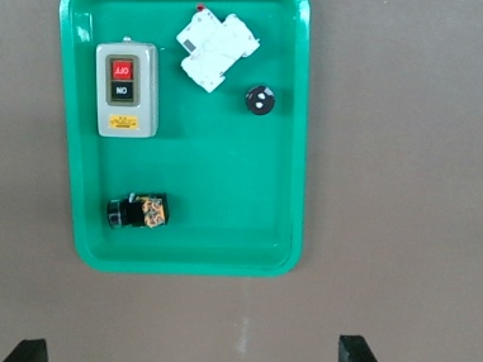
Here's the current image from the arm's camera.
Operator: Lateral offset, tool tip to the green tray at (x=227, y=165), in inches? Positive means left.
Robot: -0.4
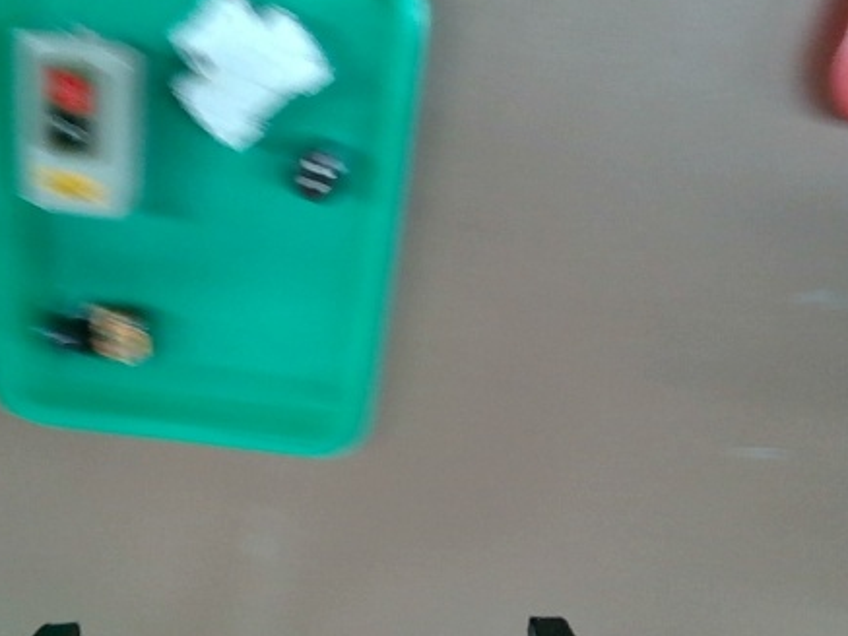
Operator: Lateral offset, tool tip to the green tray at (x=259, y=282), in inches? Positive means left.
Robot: 2.3
